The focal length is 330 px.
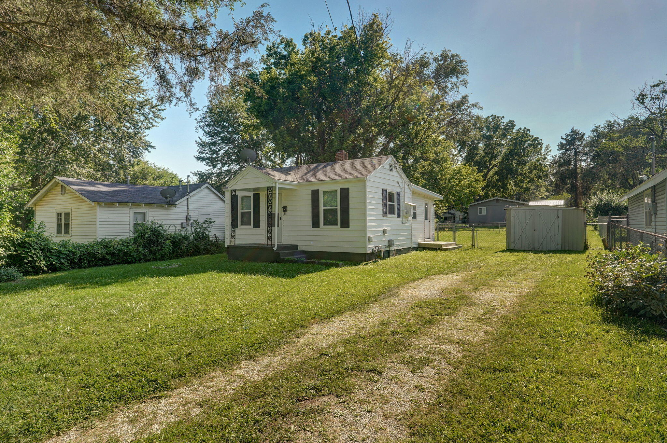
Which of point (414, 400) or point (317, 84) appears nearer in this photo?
point (414, 400)

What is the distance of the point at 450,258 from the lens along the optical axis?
12164 mm

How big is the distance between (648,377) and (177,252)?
15035mm

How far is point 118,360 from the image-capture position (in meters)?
3.66

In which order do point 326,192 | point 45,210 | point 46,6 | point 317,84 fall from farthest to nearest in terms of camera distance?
point 317,84, point 45,210, point 326,192, point 46,6

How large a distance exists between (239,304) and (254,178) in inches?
275

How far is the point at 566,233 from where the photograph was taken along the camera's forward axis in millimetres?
14469

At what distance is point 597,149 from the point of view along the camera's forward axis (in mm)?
41781

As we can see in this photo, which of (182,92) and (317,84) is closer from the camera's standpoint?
(182,92)

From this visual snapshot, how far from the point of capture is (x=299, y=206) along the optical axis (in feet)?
41.2

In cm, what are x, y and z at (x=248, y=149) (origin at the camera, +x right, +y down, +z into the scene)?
(-337, -286, 1325)

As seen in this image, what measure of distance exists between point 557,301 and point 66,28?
917 centimetres

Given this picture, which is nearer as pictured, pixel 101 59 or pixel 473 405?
pixel 473 405

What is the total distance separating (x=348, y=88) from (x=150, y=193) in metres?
14.6

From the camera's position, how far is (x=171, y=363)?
361 centimetres

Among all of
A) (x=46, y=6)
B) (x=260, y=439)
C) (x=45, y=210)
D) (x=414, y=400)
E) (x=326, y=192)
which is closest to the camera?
(x=260, y=439)

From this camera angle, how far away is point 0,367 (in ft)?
11.6

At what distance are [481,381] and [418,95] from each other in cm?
2543

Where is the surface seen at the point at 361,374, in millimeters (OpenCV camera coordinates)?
(289, 1551, 3363)

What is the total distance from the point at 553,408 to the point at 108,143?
1150 inches

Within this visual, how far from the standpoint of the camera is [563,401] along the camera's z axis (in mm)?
2803

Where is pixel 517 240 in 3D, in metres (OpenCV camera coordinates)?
(8.41, 0.87, 15.22)

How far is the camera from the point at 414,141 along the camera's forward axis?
2494 cm
